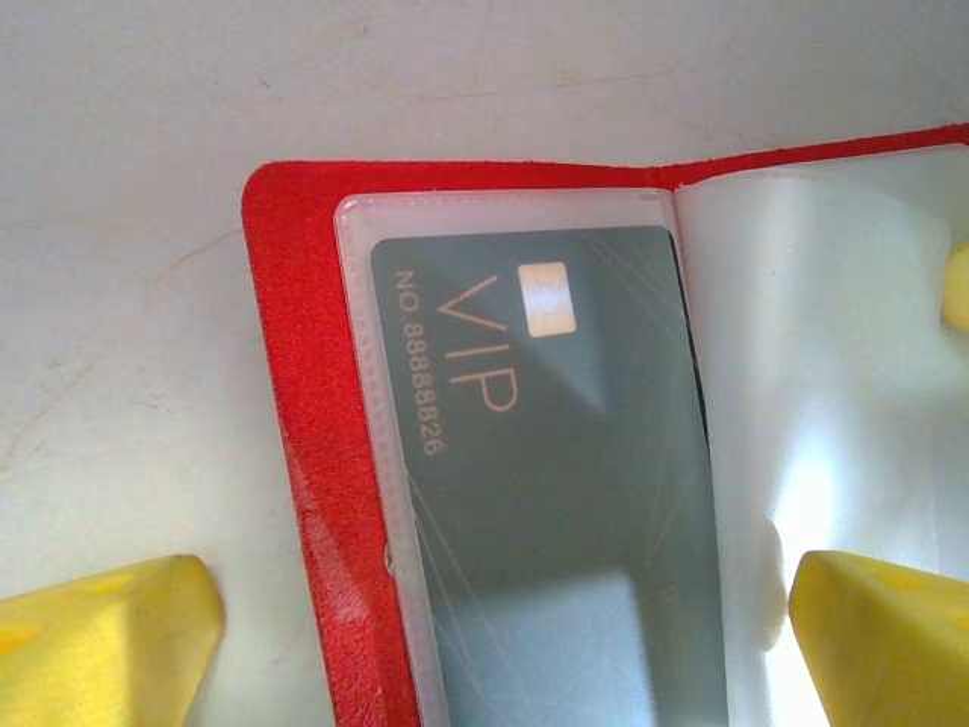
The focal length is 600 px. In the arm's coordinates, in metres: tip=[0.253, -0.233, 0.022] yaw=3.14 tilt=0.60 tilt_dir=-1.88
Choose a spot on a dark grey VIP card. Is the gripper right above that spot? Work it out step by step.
Dark grey VIP card: pixel (539, 355)
Where the gripper would land: (495, 584)
Offset right in the picture ≈ 0.008 m
Offset up in the picture ≈ 0.037 m
Picture right, in the arm's axes = (cos(yaw), sin(yaw)) = (cos(3.14), sin(3.14)) = (-1.000, 0.002)
Picture up, in the arm's axes = (-sin(yaw), cos(yaw)) = (-0.002, -1.000)
Move = offset right × picture right + offset up × picture up = 0.008 × (-1.000, 0.002) + 0.037 × (-0.002, -1.000) = (-0.008, -0.037) m
Goal = tip + move = (0.253, -0.233) + (-0.008, -0.037) = (0.245, -0.270) m
Distance to move = √((-0.008)² + (-0.037)²) = 0.038 m
Lined up (within 0.02 m)? 0.038 ≥ 0.02, so no
